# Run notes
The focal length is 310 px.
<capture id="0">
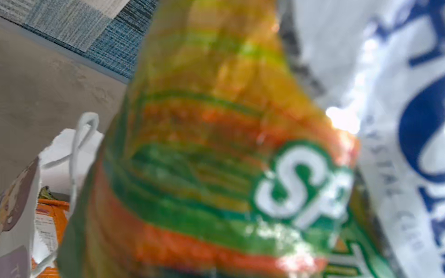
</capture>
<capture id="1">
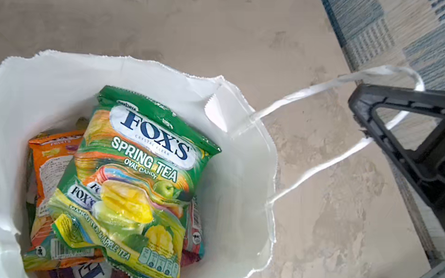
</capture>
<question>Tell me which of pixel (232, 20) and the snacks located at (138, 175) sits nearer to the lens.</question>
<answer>snacks located at (138, 175)</answer>
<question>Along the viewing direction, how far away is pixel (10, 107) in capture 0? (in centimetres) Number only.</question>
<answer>48.7</answer>
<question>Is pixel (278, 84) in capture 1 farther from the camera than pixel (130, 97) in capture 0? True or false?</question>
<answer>true</answer>
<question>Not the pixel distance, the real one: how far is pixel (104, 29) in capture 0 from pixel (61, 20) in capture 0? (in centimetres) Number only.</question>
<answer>8.5</answer>
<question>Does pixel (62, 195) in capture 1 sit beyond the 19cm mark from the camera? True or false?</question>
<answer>true</answer>
